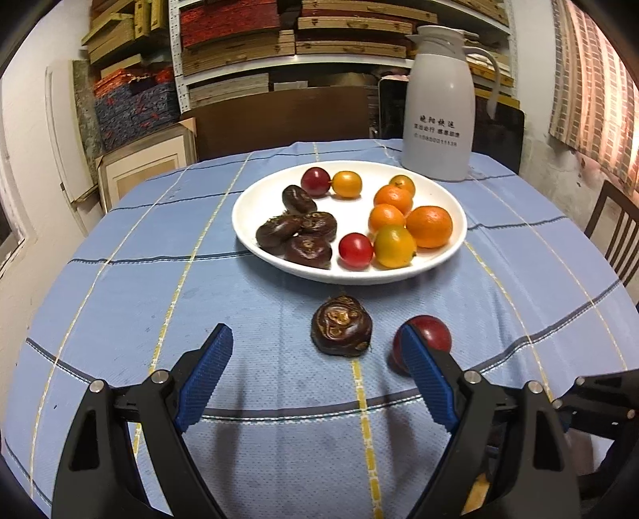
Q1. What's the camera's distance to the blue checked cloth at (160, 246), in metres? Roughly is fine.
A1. About 0.27 metres.

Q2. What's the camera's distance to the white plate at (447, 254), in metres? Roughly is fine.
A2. About 0.18 metres.

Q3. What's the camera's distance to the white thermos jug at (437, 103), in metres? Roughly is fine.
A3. About 0.31 metres.

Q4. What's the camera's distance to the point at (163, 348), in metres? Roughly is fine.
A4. About 0.17 metres.

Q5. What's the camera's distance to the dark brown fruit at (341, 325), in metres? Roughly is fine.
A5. About 0.16 metres.

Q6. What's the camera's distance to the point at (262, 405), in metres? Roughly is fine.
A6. About 0.13 metres.

